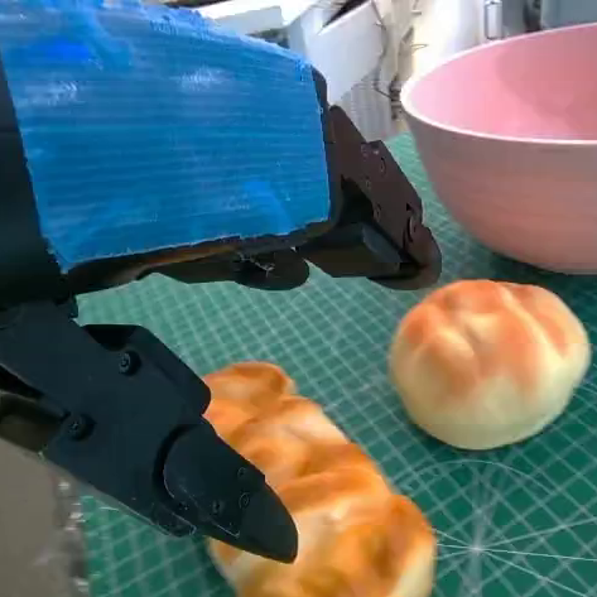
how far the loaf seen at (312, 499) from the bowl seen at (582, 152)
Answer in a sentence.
The bowl lies at a distance from the loaf of about 0.155 m.
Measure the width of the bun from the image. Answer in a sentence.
The breadth of the bun is about 0.079 m.
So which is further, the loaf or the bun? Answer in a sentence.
Between the loaf and the bun, the greater distance from the camera belongs to the bun.
